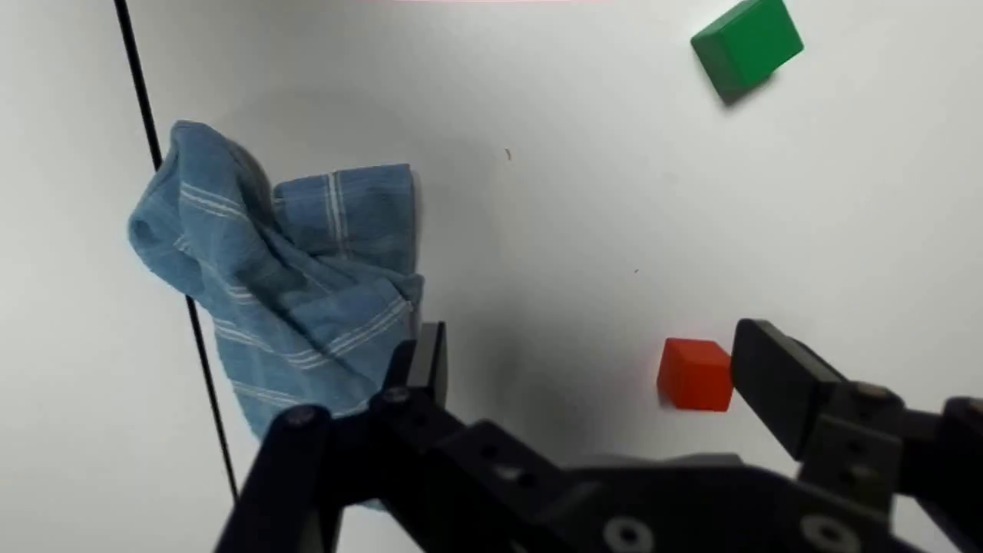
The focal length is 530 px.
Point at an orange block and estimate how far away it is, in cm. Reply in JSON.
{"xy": [694, 385], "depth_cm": 46.8}
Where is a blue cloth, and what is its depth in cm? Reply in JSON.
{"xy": [292, 259], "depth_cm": 42.1}
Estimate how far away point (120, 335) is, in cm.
48.3
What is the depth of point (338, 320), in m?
0.416
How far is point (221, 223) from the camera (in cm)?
37.4
